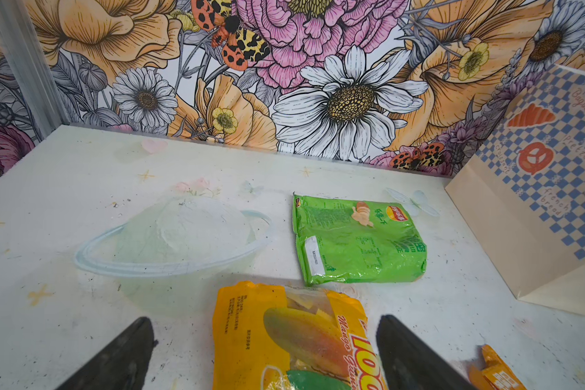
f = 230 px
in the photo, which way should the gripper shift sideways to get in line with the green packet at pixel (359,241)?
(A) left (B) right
B
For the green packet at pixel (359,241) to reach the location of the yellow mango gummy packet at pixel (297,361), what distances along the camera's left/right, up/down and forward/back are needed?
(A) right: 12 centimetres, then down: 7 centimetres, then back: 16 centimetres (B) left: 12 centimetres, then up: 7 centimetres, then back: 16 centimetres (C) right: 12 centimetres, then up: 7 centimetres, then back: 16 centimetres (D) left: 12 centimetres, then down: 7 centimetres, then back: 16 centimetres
D
